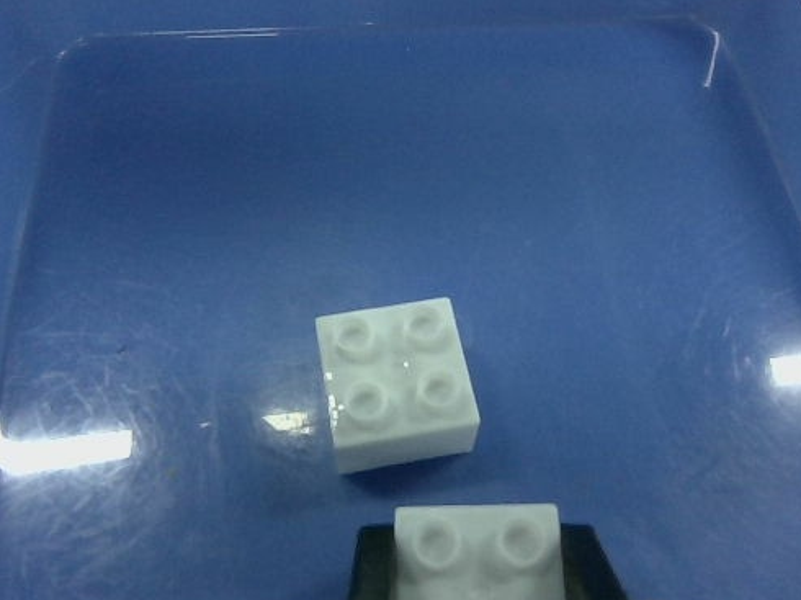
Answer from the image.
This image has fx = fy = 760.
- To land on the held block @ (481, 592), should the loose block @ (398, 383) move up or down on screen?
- down
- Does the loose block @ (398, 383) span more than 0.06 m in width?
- no
